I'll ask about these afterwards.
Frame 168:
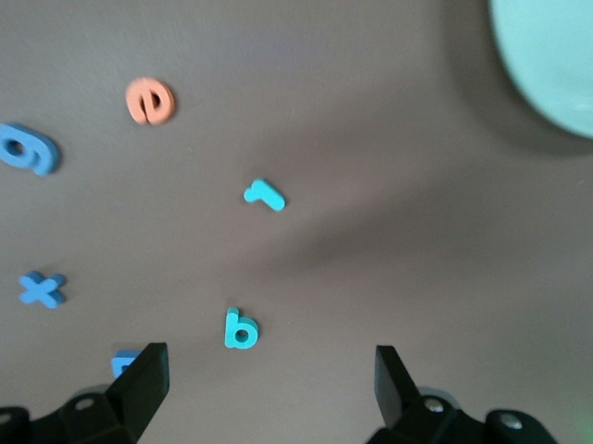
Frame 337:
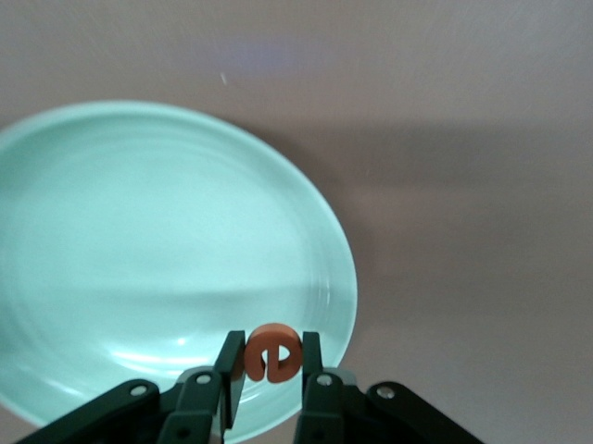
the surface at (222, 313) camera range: 0.203 meters
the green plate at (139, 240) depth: 0.183 meters
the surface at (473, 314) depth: 0.220 meters
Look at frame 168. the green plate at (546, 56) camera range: 0.213 meters
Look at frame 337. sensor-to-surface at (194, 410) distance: 0.101 meters
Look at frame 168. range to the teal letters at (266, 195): 0.234 meters
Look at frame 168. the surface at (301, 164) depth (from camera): 0.237 meters
